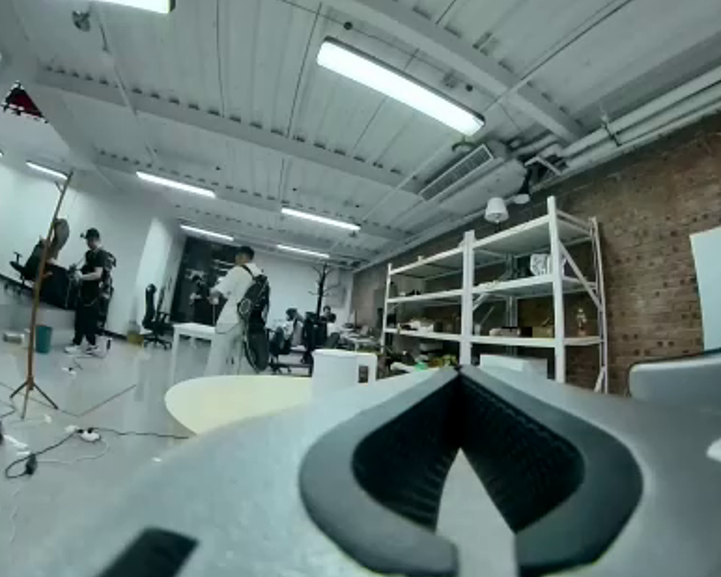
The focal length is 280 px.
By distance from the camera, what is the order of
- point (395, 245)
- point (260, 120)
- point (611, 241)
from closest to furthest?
1. point (611, 241)
2. point (260, 120)
3. point (395, 245)

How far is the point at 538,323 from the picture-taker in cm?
227.1

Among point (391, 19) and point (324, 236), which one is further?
point (324, 236)

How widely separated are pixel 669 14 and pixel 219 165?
515.4 centimetres

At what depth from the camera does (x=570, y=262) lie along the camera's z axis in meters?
1.55

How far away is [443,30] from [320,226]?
179.31 inches

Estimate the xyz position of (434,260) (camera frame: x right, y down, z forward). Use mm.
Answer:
(830, -310, 3147)

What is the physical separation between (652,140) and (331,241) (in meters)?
5.63

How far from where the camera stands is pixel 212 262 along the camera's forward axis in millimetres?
6128

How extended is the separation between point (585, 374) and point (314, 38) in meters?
3.34

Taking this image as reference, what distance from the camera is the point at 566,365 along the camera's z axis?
6.385 feet

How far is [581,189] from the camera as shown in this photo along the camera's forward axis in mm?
1889

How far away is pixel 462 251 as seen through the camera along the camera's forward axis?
101.63 inches

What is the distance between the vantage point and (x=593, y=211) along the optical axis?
1786 mm

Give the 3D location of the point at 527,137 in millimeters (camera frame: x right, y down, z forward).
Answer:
(1516, -1420, 2071)

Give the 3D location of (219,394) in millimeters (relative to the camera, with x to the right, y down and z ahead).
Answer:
(-611, 457, 1222)

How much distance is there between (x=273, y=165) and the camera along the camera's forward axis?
367.4cm

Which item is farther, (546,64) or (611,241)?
(611,241)

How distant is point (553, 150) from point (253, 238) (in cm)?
566.5

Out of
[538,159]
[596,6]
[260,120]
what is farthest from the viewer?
[260,120]

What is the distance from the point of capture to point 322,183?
3981 millimetres

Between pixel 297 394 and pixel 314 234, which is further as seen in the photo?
pixel 314 234

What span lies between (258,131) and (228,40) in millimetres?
1140
